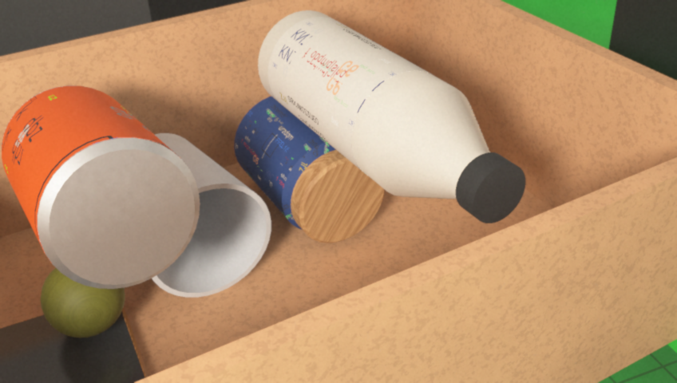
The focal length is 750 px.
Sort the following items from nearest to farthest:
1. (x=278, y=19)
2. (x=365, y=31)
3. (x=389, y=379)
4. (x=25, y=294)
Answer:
(x=389, y=379) < (x=25, y=294) < (x=278, y=19) < (x=365, y=31)

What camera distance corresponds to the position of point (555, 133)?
1.575ft

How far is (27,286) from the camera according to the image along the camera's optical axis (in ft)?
1.500

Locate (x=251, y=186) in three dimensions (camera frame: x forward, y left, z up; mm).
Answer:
(539, 62, 4)

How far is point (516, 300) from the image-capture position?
1.018 feet

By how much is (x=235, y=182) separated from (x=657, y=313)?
23.2 centimetres

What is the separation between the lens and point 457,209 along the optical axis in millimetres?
508

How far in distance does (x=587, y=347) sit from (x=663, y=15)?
25.0cm

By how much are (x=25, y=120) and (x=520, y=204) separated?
312 millimetres

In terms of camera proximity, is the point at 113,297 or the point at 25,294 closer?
the point at 113,297

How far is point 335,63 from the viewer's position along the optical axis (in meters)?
0.409

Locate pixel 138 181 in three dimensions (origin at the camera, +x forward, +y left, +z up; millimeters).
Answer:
(339, 90, 4)

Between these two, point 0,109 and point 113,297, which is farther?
point 0,109

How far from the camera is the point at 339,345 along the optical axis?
0.874 feet

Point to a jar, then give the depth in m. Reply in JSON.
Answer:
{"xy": [305, 174], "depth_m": 0.448}

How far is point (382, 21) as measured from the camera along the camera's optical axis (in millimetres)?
569

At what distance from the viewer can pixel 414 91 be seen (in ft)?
1.199

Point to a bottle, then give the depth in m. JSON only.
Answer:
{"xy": [386, 116], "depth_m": 0.364}

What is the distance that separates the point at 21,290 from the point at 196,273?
10.6 centimetres
